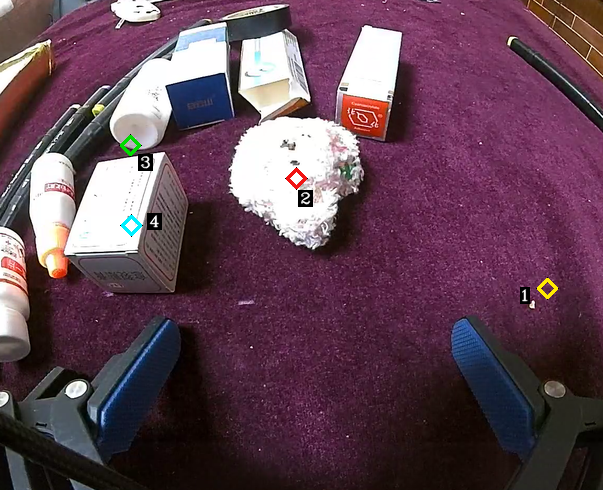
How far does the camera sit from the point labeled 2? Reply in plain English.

From the lens, the point labeled 2 is about 11.7 centimeters away.

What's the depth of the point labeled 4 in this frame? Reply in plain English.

The picture puts the point labeled 4 at a depth of 10.0 centimeters.

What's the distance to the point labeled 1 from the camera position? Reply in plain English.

By my estimate, the point labeled 1 is 11.5 centimeters from the camera.

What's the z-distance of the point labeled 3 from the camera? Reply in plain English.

In this image, the depth of the point labeled 3 is roughly 16.5 centimeters.

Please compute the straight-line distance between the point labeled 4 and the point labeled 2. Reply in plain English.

The straight-line distance between the point labeled 4 and the point labeled 2 is 6.2 centimeters.

